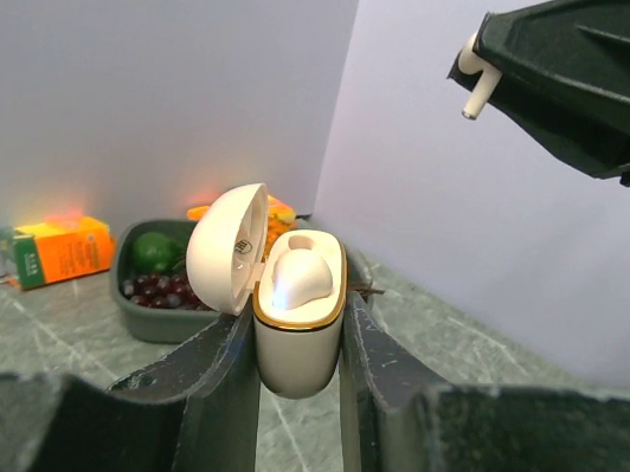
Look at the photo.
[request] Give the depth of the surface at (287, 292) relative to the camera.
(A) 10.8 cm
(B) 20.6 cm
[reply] A
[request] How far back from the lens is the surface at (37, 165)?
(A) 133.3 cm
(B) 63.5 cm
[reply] B
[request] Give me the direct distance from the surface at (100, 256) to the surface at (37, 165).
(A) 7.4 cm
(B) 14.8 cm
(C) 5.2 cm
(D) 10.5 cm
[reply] B
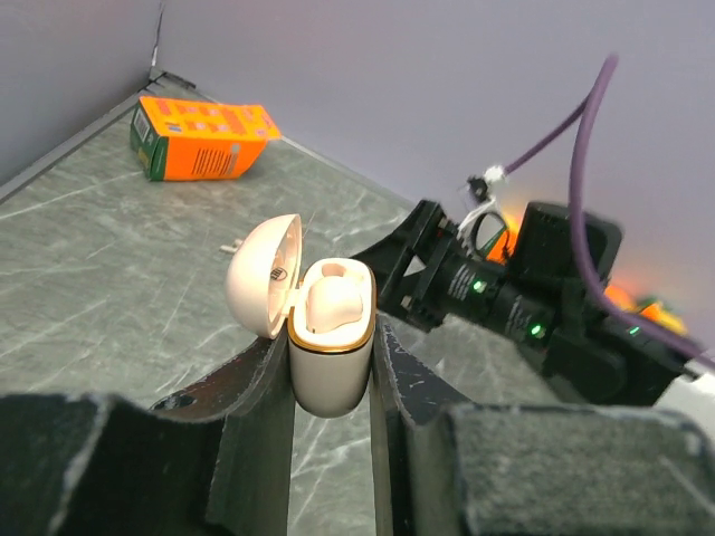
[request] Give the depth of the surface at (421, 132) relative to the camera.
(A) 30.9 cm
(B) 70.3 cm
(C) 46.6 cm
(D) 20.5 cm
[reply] B
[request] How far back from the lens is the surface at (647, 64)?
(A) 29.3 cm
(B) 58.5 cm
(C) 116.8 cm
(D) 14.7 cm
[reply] B
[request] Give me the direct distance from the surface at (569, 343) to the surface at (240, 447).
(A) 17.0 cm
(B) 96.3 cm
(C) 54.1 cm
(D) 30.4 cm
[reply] D
